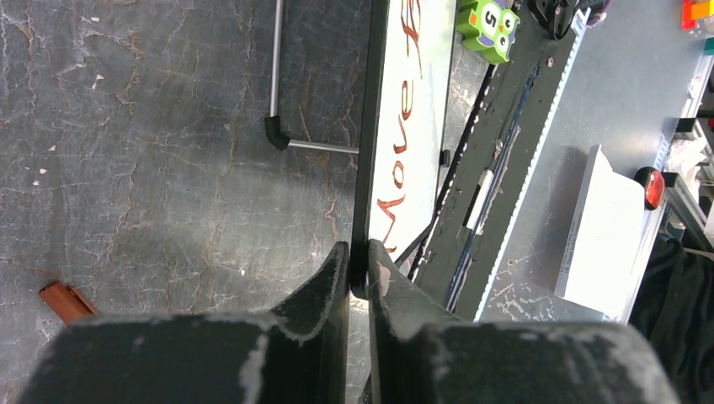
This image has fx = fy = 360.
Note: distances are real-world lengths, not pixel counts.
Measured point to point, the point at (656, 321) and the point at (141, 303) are 93cm apart.
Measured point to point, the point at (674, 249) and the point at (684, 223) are 6cm apart.
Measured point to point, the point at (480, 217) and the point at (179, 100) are 31cm apart.
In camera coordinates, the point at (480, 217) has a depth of 41cm.
